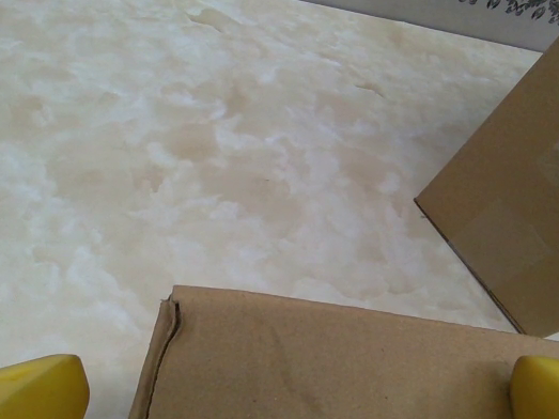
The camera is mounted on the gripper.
Prompt: Depth reading at the spot at (328, 343) (cm)? Tell me briefly.
Response: 9.2 centimetres.

Prompt: Is the spot at (140, 273) or the spot at (123, 53) the nearer one? Tell me briefly.
Response: The spot at (140, 273), I think.

Prompt: Compute the depth of the spot at (519, 229) in camera coordinates. Report lengths in cm. Tell me briefly.
Response: The depth is 25.6 centimetres.

Prompt: Can you tell me which is farther away, the spot at (443, 11) or the spot at (151, 374)? Tell me briefly.
Response: It would be the spot at (443, 11).

